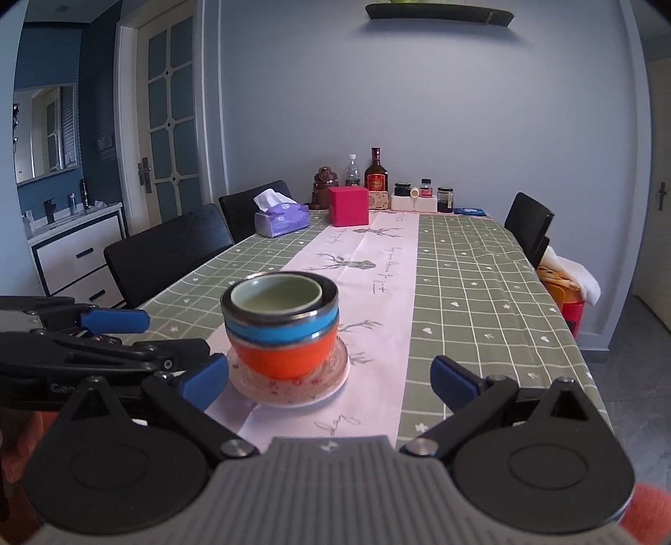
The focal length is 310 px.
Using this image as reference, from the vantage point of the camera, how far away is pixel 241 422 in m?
0.30

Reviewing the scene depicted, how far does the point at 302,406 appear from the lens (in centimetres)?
32.1

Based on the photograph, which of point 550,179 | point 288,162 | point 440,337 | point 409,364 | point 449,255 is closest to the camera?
point 409,364

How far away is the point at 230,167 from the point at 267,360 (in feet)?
4.59

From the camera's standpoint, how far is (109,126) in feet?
5.12

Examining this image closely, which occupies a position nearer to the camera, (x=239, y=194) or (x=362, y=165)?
(x=239, y=194)

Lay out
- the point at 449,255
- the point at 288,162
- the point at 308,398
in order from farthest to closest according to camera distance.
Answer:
the point at 288,162 > the point at 449,255 > the point at 308,398

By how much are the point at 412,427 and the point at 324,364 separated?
0.12m

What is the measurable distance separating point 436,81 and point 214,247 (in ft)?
3.48

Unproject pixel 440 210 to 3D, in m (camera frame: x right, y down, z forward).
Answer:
(0.438, -0.289, 1.183)

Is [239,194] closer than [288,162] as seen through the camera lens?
Yes

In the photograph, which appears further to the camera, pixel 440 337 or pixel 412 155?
pixel 412 155

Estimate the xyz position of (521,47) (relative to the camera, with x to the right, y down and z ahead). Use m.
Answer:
(0.799, -0.981, 0.845)

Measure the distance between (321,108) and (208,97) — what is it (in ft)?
2.04

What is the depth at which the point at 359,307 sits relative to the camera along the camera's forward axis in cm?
52.7

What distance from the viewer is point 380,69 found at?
42.52 inches

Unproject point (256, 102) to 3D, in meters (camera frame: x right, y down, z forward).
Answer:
(-0.346, -0.846, 1.281)

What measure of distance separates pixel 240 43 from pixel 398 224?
1197 mm

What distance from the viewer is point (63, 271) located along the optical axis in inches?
54.17

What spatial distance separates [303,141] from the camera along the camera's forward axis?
1300 millimetres

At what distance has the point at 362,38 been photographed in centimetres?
103.6

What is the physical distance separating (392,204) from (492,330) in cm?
86.1

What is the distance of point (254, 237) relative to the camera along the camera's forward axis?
3.031 feet
